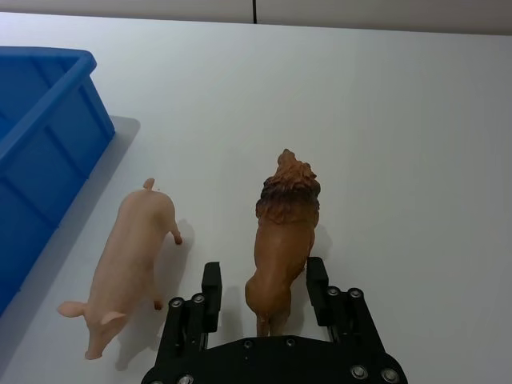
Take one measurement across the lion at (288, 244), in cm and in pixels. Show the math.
Real size: about 3.0 cm
Edge pixels: (255, 240), (312, 247)
Size in pixels = sqrt((312 - 255)^2 + (247 - 240)^2) = 57 px
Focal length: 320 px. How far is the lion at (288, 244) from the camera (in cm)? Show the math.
Depth = focal length * real size / size in pixels = 320 * 3.0 / 57 = 16.8 cm
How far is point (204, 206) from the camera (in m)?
0.23
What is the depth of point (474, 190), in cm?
23.2
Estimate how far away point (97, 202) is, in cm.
24.1
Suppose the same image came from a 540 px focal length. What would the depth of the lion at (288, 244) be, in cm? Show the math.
Depth = focal length * real size / size in pixels = 540 * 3.0 / 57 = 28.4 cm
